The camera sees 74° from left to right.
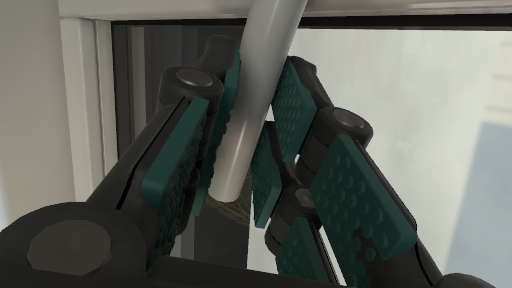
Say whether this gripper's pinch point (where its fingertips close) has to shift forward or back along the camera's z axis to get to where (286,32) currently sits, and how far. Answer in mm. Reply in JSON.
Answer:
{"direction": "back", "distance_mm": 20}

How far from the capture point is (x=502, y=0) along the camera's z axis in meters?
0.107

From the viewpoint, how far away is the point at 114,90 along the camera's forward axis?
0.403 m

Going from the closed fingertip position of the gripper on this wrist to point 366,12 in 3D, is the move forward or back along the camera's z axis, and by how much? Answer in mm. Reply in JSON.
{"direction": "forward", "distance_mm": 30}

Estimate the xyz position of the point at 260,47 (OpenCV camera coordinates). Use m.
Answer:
(0.001, -0.031, 0.110)

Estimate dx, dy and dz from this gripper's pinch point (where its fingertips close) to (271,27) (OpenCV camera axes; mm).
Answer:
(9, -29, -22)

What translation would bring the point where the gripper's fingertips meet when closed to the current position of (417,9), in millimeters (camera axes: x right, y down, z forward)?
(71, -48, 11)

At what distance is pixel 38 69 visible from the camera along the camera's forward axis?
43.0 cm

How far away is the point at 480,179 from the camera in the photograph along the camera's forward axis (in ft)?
5.233

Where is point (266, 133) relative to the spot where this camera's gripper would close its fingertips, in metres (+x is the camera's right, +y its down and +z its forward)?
(0.008, 0.003, 0.009)

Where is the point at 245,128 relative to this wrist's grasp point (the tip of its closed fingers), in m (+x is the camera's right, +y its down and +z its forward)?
(0.000, 0.002, -0.003)

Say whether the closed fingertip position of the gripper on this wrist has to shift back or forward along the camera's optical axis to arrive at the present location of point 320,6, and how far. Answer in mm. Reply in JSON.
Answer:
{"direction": "forward", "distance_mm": 23}

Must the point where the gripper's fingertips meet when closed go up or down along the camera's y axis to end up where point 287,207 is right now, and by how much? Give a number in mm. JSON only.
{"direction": "down", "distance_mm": 27}

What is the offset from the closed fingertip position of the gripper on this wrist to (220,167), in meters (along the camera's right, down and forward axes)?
(-0.011, 0.017, 0.009)

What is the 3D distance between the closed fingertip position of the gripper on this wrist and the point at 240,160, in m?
0.016

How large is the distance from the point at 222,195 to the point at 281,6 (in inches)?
3.12

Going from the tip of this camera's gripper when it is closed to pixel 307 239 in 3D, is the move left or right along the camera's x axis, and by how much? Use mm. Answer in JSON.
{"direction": "right", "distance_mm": 18}

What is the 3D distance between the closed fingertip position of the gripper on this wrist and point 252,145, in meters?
0.009
